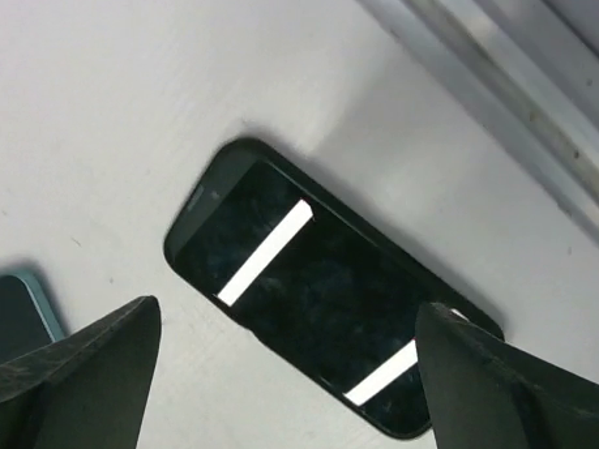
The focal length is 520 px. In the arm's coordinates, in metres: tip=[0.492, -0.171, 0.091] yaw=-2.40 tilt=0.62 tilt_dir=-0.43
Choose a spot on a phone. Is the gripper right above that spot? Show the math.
Phone: pixel (281, 256)
Where the gripper would land: (337, 236)
Error right in the picture ≈ -0.025 m
Error up in the picture ≈ -0.011 m
Picture right, in the arm's axes = (cos(yaw), sin(yaw)) = (cos(-2.40), sin(-2.40)) = (-0.737, -0.675)
Picture up, in the arm's axes = (-sin(yaw), cos(yaw)) = (0.675, -0.737)
Move = error right × picture right + error up × picture up = -0.025 × (-0.737, -0.675) + (-0.011) × (0.675, -0.737) = (0.011, 0.025) m
Target = tip + move = (0.492, -0.171) + (0.011, 0.025) = (0.503, -0.146) m
Length of the move = √(0.011² + 0.025²) = 0.027 m
Lined up (within 0.02 m)? 0.027 ≥ 0.02, so no
